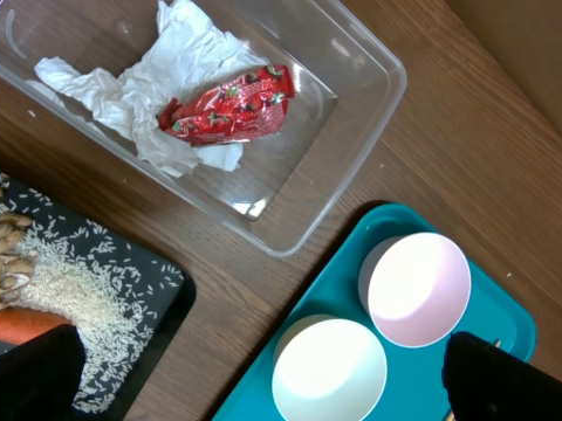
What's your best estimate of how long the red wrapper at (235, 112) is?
about 11 centimetres

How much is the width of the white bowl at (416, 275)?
about 12 centimetres

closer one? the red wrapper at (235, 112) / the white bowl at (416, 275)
the red wrapper

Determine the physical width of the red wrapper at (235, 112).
about 5 centimetres

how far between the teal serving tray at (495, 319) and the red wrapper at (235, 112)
about 41 centimetres

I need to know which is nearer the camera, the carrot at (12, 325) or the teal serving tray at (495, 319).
the carrot

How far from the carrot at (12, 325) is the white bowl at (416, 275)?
about 40 centimetres

